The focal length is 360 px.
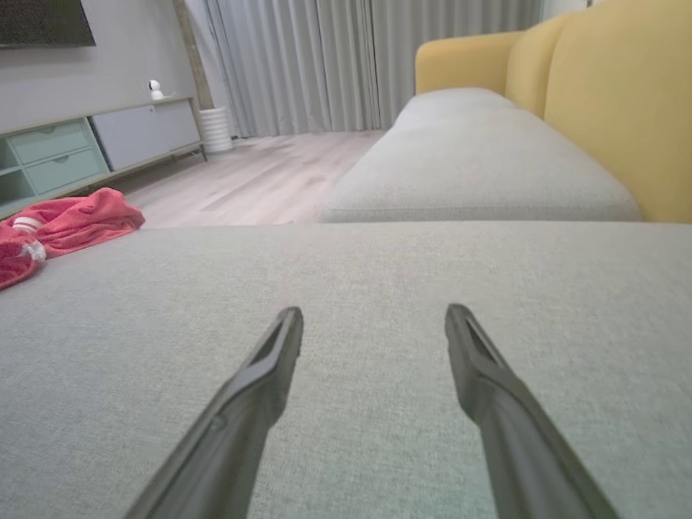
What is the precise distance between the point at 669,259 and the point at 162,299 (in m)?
0.45

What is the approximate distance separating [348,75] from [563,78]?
281.1 cm

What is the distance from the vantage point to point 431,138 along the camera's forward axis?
2.989ft

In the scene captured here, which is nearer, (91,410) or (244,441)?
(244,441)

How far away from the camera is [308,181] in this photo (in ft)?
7.18

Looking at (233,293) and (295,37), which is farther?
(295,37)

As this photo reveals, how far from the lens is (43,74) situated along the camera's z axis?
2228 millimetres

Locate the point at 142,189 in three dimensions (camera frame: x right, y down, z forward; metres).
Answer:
(-1.366, -0.463, 2.498)

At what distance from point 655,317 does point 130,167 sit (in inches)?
109.04

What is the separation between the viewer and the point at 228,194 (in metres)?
2.11

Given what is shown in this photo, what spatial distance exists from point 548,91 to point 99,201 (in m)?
1.50

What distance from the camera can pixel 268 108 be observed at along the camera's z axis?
3931 millimetres

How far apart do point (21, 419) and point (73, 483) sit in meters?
0.08

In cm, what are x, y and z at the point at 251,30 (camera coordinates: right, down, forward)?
(-90.4, -220.9, 362.8)

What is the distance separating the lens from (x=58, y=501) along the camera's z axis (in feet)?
0.58

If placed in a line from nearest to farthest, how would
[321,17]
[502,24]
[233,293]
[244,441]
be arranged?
1. [244,441]
2. [233,293]
3. [502,24]
4. [321,17]

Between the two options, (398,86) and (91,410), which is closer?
(91,410)

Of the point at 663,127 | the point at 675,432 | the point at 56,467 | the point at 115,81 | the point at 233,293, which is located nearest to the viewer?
the point at 675,432

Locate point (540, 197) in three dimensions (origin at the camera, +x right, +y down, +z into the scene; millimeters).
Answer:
(310, -100, 555)

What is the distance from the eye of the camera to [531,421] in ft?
0.20

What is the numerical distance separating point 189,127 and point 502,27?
9.080ft

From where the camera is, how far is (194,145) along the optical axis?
9.758 feet

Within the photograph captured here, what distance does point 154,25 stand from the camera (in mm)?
3018
